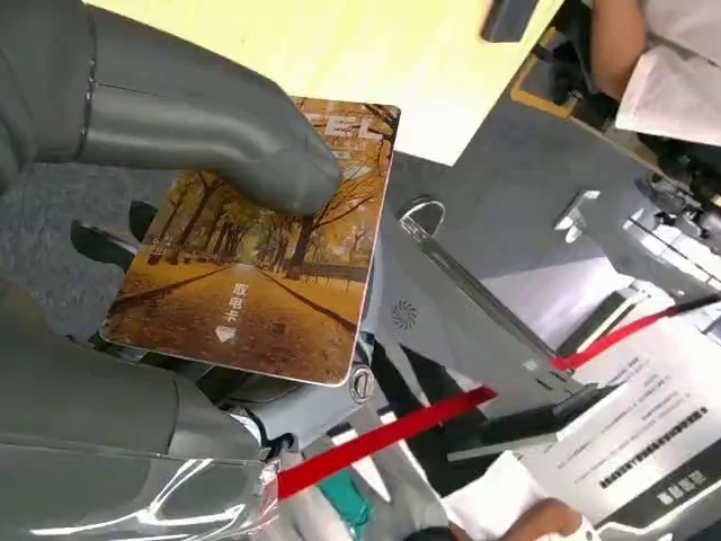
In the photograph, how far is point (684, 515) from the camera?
6352 mm

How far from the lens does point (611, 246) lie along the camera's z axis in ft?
10.786

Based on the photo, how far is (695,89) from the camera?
2.519 ft

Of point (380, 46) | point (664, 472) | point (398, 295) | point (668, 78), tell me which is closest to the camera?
point (380, 46)

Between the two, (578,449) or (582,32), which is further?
(578,449)

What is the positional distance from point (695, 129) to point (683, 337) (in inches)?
271.71

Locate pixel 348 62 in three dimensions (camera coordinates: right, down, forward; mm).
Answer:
(-11, -171, 401)

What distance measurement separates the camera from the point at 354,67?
1.339 ft

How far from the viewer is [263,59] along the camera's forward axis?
351 mm

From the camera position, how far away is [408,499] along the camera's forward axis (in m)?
2.377

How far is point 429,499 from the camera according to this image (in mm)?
2362

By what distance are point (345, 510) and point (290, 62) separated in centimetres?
199.6

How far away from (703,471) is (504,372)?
668.6cm

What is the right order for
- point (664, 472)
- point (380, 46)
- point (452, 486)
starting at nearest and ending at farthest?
point (380, 46)
point (452, 486)
point (664, 472)

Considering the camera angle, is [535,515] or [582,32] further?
[535,515]

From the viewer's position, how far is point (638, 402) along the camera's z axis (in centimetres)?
673.1

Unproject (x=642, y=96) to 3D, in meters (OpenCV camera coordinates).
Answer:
(0.452, -0.281, 0.810)

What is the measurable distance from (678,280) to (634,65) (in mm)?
2715

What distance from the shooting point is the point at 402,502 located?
2379mm

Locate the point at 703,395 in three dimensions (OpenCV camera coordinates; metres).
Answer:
(4.305, 1.571, 6.358)

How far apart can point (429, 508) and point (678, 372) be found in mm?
5634

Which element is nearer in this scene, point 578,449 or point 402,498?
point 402,498

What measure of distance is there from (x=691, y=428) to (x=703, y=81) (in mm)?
7096
